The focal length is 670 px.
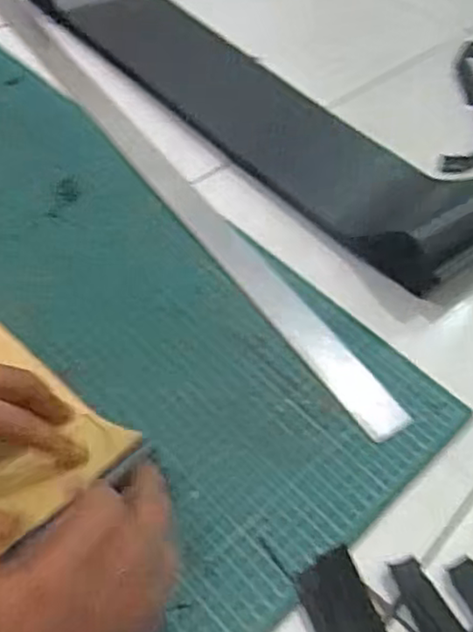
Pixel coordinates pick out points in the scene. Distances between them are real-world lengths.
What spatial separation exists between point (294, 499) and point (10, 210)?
396 mm

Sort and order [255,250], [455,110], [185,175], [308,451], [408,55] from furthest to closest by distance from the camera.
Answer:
[408,55]
[455,110]
[185,175]
[255,250]
[308,451]

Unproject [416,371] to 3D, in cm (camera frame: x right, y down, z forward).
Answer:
(15.3, 4.7, 57.0)

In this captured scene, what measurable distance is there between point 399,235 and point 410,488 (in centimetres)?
22.1

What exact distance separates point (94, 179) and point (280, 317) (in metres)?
0.253

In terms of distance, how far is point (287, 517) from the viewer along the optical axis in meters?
0.472

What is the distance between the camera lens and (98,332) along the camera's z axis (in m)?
0.572

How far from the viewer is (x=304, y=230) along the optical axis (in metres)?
0.672

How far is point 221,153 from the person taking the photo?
2.476ft

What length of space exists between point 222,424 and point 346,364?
0.400 feet

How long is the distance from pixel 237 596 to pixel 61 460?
14.3 centimetres

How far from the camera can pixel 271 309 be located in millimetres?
605

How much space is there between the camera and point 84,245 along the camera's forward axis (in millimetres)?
644

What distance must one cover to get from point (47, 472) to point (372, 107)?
629mm

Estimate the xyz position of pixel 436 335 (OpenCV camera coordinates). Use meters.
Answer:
(0.177, 0.017, 0.590)

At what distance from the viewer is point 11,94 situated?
0.783 m

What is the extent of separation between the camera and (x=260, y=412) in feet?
1.743

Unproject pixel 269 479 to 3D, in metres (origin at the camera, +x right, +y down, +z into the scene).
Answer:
(0.024, 0.117, 0.489)

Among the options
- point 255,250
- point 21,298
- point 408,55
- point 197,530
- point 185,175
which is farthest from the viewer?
point 408,55

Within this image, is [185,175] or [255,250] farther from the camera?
[185,175]

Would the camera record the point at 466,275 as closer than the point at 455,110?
Yes

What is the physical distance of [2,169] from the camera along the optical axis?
70.4 cm

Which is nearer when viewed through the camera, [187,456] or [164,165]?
[187,456]
